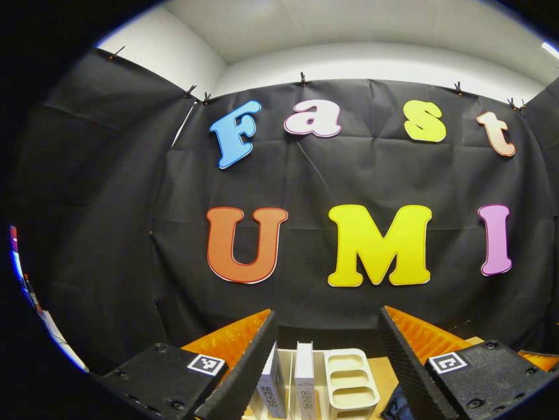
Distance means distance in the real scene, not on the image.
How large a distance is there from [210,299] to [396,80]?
123.9 cm

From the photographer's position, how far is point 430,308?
0.465 m

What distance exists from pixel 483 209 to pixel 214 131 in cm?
107.7

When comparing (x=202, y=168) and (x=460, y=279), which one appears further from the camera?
(x=202, y=168)

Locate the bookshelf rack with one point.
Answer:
(349, 386)

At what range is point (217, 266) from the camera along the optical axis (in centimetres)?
68.5

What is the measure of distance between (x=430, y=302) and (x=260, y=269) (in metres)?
0.571

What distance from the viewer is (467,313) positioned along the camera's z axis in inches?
16.10

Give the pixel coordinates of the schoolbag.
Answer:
[400,419]

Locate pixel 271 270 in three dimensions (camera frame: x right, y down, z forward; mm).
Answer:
(-30, 214, 636)

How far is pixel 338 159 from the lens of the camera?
63.6cm

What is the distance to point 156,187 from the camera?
73.8 cm

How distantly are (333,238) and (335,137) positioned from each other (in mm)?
382

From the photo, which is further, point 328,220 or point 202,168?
point 202,168

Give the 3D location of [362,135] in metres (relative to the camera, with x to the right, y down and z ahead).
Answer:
(0.267, -0.295, 0.631)

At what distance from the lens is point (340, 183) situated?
621mm

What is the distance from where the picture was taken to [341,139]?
2.115ft

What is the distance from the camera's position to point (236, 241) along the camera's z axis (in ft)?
2.256
